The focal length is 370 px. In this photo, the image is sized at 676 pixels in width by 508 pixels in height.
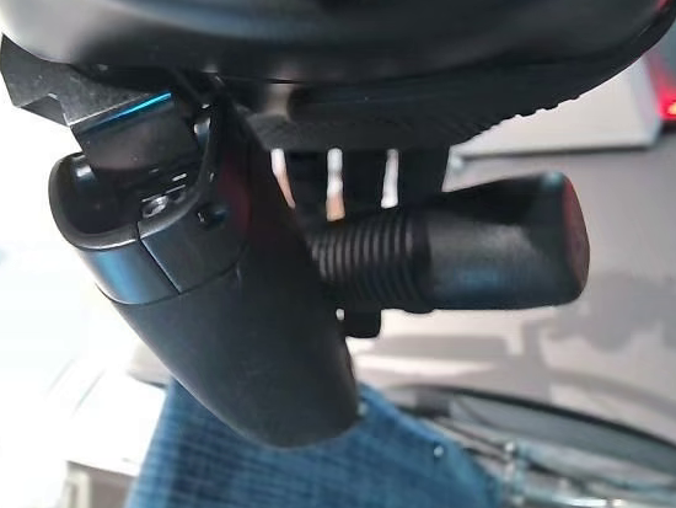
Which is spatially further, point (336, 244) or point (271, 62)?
point (336, 244)

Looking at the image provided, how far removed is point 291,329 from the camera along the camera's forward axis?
71 millimetres

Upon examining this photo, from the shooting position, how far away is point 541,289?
7.8cm

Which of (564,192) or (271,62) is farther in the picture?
(564,192)

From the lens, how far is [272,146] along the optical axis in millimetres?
78

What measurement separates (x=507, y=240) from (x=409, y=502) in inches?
10.82

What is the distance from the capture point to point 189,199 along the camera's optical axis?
0.173 feet

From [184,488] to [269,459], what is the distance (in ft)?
0.165

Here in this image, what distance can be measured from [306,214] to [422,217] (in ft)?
0.184

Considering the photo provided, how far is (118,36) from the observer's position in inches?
1.73

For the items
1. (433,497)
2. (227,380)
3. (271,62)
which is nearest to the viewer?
(271,62)

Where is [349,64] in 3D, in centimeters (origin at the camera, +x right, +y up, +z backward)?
(0.1, 2.4, -4.8)

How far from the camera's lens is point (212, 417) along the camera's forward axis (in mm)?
172

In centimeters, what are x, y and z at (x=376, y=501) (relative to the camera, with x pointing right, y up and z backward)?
(2.6, -16.9, -24.7)

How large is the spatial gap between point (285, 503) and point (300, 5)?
223 mm

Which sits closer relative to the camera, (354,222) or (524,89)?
(524,89)

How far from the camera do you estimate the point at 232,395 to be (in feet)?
0.237

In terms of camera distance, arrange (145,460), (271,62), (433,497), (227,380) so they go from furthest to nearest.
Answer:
(433,497)
(145,460)
(227,380)
(271,62)

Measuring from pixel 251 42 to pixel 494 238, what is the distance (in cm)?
5.7

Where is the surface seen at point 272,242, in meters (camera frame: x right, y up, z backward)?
(-0.012, 0.002, -0.065)

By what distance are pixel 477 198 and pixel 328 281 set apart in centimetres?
3.7

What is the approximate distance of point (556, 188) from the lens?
79 mm

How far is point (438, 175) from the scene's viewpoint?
0.115 meters
